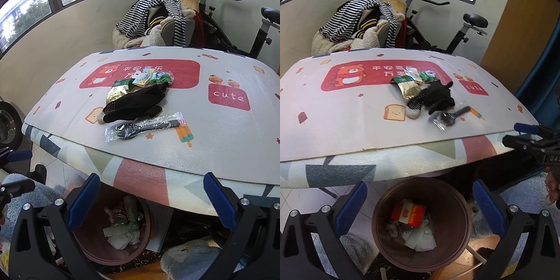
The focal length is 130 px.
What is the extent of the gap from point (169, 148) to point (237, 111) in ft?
0.499

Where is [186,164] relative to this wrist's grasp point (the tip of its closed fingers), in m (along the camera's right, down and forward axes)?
(0.049, -0.001, 0.040)

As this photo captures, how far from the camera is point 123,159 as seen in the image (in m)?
0.201

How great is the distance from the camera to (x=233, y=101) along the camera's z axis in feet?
0.689

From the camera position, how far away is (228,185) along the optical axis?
5.38 inches

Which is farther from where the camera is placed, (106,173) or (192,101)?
(192,101)

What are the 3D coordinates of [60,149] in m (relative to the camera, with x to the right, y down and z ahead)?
(-0.175, 0.020, 0.254)

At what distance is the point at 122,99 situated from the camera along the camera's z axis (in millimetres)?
232

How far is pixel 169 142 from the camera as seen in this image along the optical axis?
0.195 metres

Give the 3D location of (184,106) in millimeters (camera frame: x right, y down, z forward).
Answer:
(80, -61, 230)

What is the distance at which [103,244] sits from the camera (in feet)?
1.142

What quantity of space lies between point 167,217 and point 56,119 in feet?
1.815

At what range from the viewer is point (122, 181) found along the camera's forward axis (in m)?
0.186

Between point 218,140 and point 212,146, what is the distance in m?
0.015

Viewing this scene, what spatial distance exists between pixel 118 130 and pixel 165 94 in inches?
4.89

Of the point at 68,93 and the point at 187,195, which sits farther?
the point at 68,93

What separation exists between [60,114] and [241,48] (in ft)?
4.339

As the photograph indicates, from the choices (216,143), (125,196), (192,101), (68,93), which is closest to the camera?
(216,143)

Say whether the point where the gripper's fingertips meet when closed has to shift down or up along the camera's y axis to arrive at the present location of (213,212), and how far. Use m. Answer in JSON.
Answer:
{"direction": "down", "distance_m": 0.058}

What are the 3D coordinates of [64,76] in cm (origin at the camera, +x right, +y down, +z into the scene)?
(-37.7, -30.4, 52.4)

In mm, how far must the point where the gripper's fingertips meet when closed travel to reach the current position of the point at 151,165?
54

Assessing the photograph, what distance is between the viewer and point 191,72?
0.983 ft

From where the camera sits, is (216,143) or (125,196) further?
(125,196)

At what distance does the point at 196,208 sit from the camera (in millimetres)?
140

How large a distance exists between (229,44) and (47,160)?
5.399 feet

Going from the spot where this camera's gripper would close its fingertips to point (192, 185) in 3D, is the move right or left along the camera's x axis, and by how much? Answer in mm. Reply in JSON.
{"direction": "right", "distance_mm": 53}

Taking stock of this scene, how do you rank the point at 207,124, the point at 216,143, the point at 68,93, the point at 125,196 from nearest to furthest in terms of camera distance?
the point at 216,143
the point at 207,124
the point at 68,93
the point at 125,196
